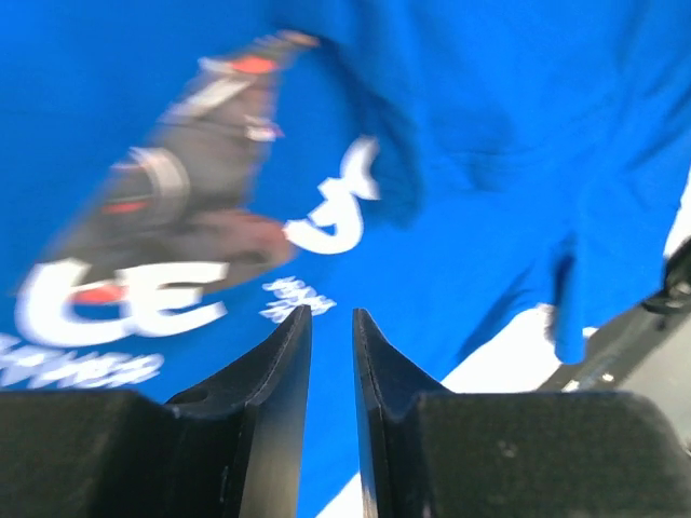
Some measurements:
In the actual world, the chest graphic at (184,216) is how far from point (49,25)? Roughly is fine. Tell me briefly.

Somewhere around 6 cm.

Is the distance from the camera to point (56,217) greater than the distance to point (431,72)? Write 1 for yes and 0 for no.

0

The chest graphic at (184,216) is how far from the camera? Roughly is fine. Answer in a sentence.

It's roughly 15 cm from the lens.

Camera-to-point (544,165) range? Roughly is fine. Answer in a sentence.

It's about 22 cm away.

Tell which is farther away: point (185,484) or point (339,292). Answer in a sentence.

That would be point (339,292).

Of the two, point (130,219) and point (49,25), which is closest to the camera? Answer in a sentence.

Point (49,25) is the nearer one.

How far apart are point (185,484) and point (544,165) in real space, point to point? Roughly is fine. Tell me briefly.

approx 23 cm

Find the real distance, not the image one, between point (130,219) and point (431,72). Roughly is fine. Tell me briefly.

About 12 cm.

